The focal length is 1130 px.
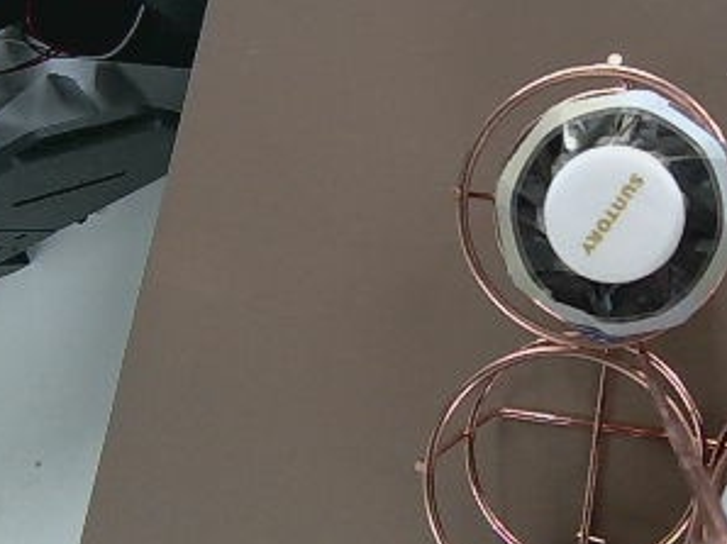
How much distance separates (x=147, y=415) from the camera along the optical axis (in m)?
0.512

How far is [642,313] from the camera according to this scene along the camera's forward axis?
27.3 centimetres

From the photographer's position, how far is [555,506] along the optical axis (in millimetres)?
460

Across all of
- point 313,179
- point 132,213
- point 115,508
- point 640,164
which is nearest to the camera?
point 640,164

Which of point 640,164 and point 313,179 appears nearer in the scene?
point 640,164

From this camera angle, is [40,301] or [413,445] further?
[40,301]

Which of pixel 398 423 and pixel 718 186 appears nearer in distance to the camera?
pixel 718 186

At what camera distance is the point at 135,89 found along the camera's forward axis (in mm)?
621

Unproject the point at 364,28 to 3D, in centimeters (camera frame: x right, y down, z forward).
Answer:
(0.1, -10.3, 47.7)

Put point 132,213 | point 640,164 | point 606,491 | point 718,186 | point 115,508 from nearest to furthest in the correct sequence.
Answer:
1. point 640,164
2. point 718,186
3. point 606,491
4. point 115,508
5. point 132,213

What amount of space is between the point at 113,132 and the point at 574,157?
0.945 feet

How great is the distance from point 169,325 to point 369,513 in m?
0.120

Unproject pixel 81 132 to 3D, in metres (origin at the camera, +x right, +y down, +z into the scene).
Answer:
(-0.116, -0.058, 0.484)

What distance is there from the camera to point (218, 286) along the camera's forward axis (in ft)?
1.642

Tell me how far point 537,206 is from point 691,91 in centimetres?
20.1

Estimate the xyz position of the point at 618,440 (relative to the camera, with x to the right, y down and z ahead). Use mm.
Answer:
(102, 68, 451)

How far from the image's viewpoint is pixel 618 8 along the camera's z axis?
0.446 m

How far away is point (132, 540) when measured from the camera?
51.6 centimetres

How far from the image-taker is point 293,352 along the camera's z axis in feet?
1.612

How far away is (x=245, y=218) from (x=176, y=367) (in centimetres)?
7.2

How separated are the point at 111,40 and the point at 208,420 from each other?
20.4 cm

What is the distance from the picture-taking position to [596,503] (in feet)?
1.492

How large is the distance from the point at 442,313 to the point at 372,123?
85 millimetres
